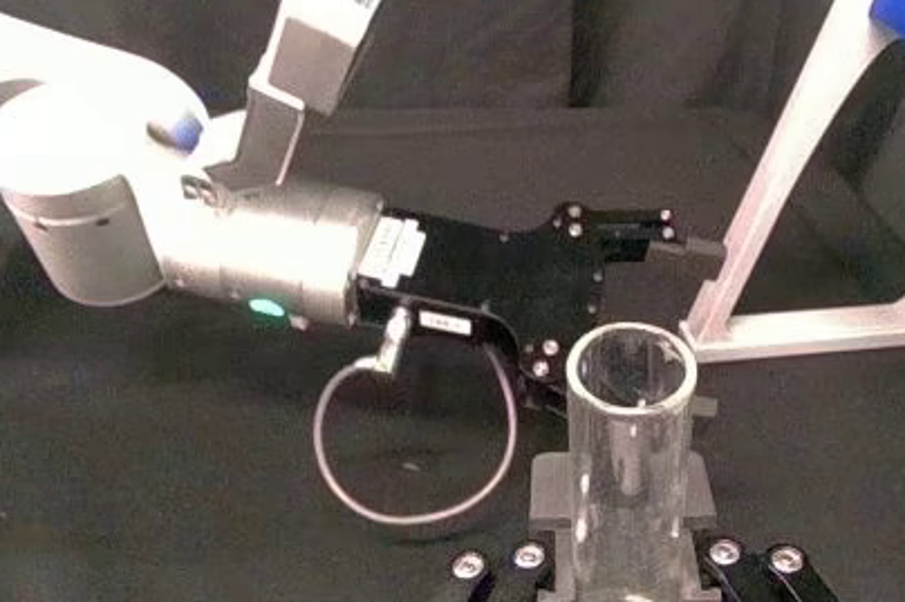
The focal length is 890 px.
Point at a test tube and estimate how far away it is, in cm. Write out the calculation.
Position in the image: (630, 370)
Endpoints: (572, 491), (684, 491)
Apparent size = 684 - 572 = 112 px
Physical size ~ 1.6 cm
Distance from the camera = focal length * physical size / apparent size = 890 * 1.6 / 112 = 12.7 cm
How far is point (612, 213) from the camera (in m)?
0.391
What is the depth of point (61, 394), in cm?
44.5
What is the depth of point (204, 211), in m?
0.341
